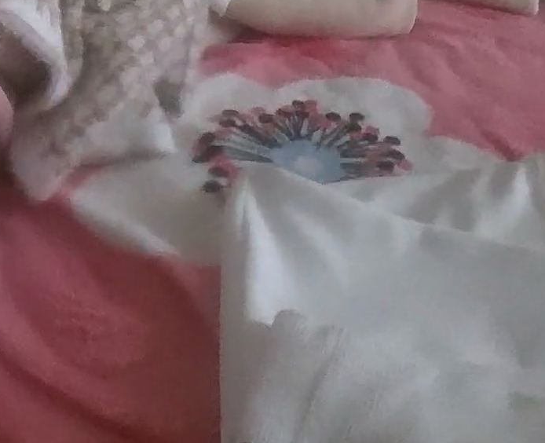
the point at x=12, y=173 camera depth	29cm.
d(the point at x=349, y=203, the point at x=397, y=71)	19cm.
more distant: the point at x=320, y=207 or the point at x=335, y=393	The point at x=320, y=207.
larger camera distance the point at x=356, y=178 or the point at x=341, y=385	The point at x=356, y=178.
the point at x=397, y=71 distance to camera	43cm.
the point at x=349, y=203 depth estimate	29cm.
